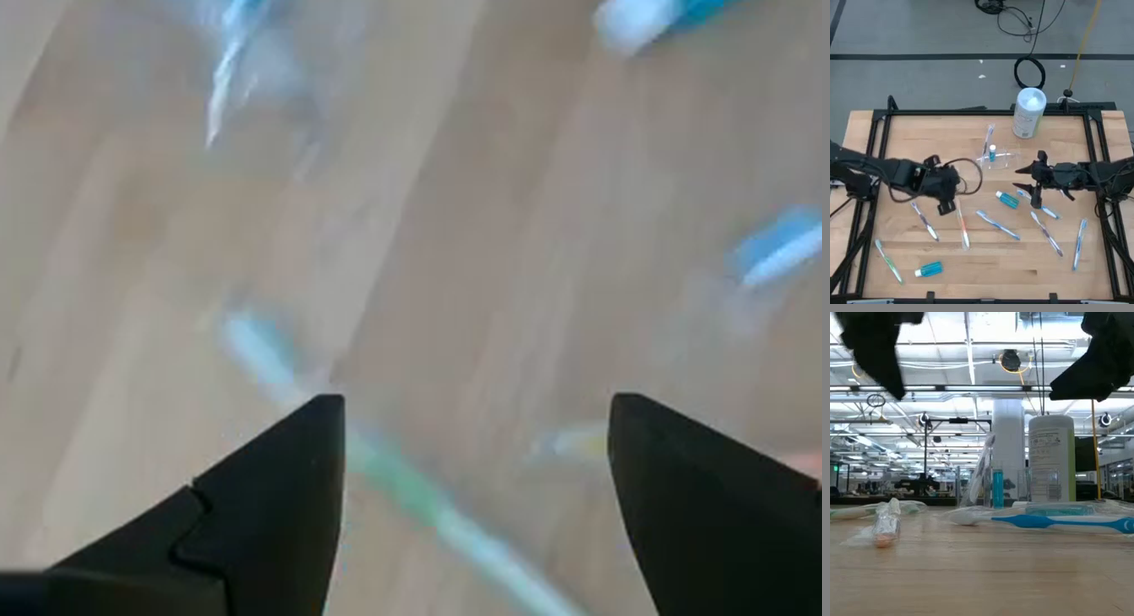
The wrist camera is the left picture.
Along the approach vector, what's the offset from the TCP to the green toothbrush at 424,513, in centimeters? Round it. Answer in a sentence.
Along where the gripper points, the separation between its tips and the green toothbrush at 424,513 is 12 cm.
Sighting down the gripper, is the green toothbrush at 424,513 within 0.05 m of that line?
No.
